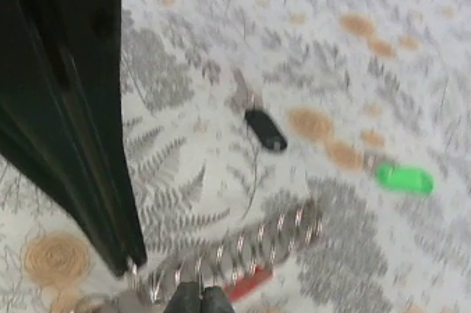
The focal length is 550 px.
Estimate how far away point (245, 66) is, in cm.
47.6
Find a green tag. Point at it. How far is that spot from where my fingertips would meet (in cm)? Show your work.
Where the fingertips would meet: pixel (201, 299), depth ~ 14.9 cm
Green tag: pixel (396, 177), depth ~ 42.0 cm
Forward = object depth - fingertip depth = 42.0 - 14.9 = 27.1 cm
Right of the fingertips ~ 14.9 cm
Down from the fingertips ~ -6.0 cm
Total distance = sqrt(forward**2 + right**2 + down**2) = sqrt(27.1**2 + 14.9**2 + (-6.0)**2) = 31.5 cm
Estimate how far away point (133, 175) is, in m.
0.375
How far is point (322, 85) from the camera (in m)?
0.481
